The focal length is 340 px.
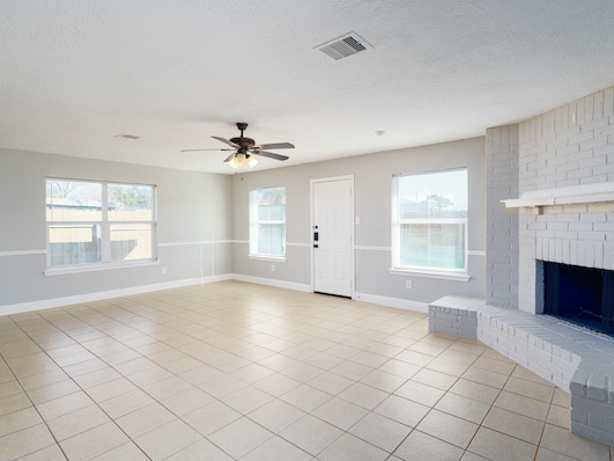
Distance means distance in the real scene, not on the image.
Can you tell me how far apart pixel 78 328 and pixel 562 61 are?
226 inches

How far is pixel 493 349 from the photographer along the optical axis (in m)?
3.65

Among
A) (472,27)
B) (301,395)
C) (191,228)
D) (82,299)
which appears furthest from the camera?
(191,228)

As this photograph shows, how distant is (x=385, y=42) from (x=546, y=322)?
310 cm

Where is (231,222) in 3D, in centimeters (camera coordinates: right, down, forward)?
(-179, -18, 811)

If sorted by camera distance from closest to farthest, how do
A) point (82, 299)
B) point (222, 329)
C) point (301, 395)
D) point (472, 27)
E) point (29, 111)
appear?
1. point (472, 27)
2. point (301, 395)
3. point (29, 111)
4. point (222, 329)
5. point (82, 299)

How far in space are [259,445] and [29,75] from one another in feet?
10.3

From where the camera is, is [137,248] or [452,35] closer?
[452,35]

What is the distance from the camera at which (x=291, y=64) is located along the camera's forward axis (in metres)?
2.46

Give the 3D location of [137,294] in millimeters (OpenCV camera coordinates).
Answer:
(-3191, 1204, 6390)

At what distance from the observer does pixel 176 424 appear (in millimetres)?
2331

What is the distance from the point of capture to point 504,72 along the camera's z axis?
2.65 m

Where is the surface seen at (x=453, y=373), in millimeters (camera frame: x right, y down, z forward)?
(1313, 1279, 3094)

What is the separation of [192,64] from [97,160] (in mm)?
4458

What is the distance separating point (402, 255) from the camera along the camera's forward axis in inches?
214

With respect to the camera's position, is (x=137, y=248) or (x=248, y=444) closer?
(x=248, y=444)

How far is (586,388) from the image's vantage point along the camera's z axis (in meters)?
2.21

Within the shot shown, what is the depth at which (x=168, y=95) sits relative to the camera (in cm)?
302

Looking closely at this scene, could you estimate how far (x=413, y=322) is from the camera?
4.60 m

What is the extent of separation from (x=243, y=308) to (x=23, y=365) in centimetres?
274

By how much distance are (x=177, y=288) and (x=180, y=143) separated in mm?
3373

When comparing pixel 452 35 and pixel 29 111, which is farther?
pixel 29 111

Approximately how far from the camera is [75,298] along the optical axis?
18.7ft
